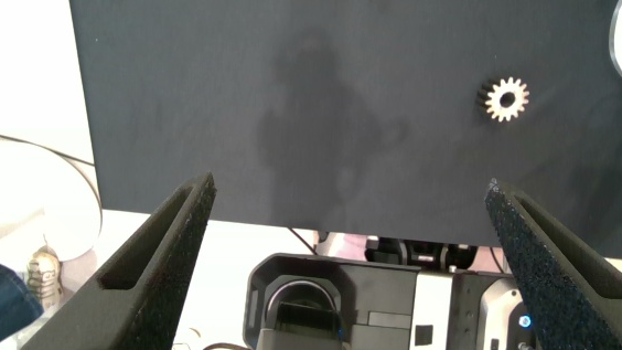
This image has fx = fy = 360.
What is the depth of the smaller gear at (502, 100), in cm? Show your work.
Real span ≈ 4.4 cm
Edge pixels: (481, 105), (527, 95)
Apparent span = sqrt((527 - 481)^2 + (105 - 95)^2) = 47 px
Depth = focal length * real span / apparent span = 360 * 4.4 / 47 = 33.7 cm
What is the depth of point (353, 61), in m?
0.356
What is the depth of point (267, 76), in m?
0.361
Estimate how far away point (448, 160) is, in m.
0.396
